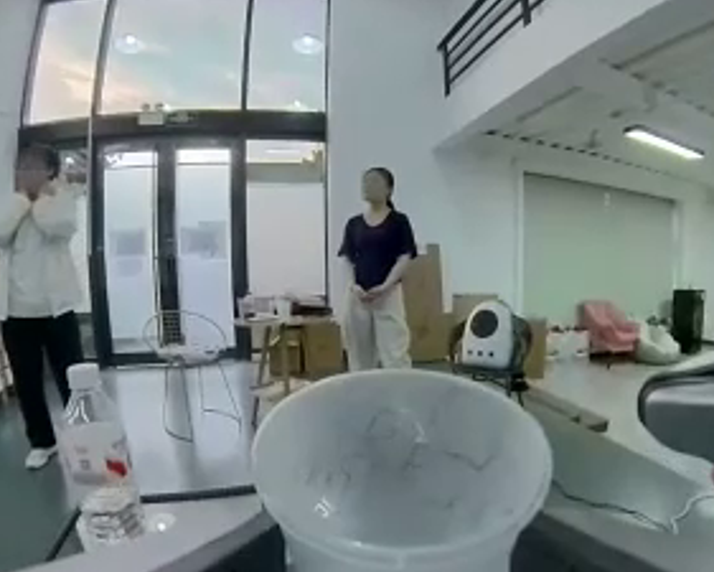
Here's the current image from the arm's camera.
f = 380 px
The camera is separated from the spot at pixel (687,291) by 195.4 inches.
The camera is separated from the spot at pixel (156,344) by 153.2 inches.
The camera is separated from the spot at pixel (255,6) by 157.5 inches.
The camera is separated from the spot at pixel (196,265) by 157.1 inches.
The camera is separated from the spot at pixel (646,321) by 199.1 inches.
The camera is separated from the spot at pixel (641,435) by 93.1 inches.
